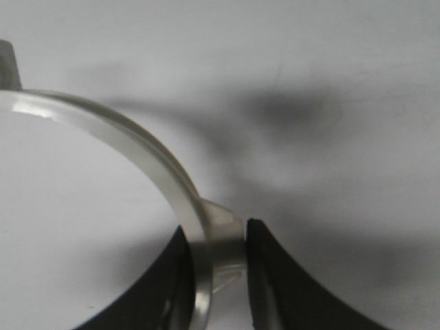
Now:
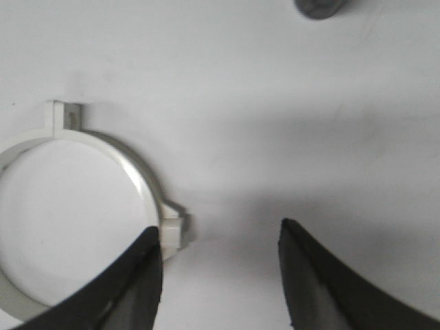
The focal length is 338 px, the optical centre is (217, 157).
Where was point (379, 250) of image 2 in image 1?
[353, 230]
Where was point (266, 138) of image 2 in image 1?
[201, 107]
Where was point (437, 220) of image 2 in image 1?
[417, 186]
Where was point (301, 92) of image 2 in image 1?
[239, 43]
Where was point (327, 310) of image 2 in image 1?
on the gripper
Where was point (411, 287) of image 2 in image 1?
[394, 270]
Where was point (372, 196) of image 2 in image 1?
[337, 165]
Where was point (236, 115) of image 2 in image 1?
[159, 80]
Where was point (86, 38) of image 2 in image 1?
out of view
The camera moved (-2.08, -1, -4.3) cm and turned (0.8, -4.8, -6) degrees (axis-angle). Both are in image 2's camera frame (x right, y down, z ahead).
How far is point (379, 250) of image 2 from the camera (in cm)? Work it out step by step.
Match in image 1: (353, 230)
Lens distortion: small
Without the rotation = (353, 230) rotated by (-0.8, 4.8, 6) degrees = (378, 254)
Disparity in y = 254 - 250 = 4 px, too small to triangulate
Estimated depth: about 19.8 cm
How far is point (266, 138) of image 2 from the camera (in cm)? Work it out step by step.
Match in image 1: (201, 107)
Lens distortion: small
Without the rotation = (201, 107) rotated by (-0.8, 4.8, 6) degrees = (234, 112)
Disparity in x = 234 - 266 = -32 px
Pixels from centre = 234 - 217 = 17 px
Depth = (focal length * move right - pixels from centre * move ahead) / disparity = (338 * (-2.08) - 17 * (-4.3)) / (-32) = (-703.04 - (-73.1)) / (-32) = -629.94 / (-32) = 19.7 cm
